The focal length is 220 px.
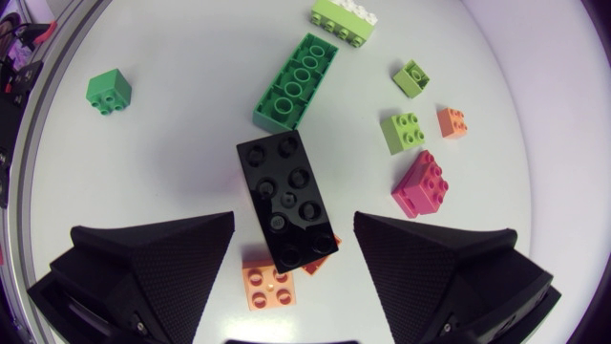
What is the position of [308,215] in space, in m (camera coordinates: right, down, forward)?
(0.005, 0.025, 0.100)

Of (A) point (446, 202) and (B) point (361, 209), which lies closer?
(B) point (361, 209)

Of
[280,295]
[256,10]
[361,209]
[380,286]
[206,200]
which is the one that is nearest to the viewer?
[380,286]

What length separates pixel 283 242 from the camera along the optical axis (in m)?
0.093

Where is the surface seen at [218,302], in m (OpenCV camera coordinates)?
(-0.057, 0.101, 0.125)

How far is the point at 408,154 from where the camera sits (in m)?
0.191

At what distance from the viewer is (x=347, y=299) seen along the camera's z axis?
5.78 inches

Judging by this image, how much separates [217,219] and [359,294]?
13.4 centimetres

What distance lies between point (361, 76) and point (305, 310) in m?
0.214

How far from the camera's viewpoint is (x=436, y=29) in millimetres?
285

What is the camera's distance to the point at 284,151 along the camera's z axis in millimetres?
102

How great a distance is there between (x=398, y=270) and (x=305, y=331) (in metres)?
0.117

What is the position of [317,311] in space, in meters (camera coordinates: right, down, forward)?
(0.016, 0.117, 0.139)

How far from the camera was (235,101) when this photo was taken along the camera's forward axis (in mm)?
162

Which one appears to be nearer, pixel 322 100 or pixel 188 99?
pixel 188 99

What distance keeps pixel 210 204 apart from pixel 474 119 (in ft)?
1.164

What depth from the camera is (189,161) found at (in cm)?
14.4

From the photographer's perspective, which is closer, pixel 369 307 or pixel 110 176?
pixel 110 176

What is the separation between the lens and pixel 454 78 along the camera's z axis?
0.832 feet

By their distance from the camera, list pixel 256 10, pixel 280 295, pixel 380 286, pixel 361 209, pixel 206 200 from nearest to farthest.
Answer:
pixel 380 286
pixel 280 295
pixel 206 200
pixel 361 209
pixel 256 10

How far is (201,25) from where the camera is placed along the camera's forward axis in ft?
0.562

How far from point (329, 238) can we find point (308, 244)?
0.010m

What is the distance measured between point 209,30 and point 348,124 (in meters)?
0.162
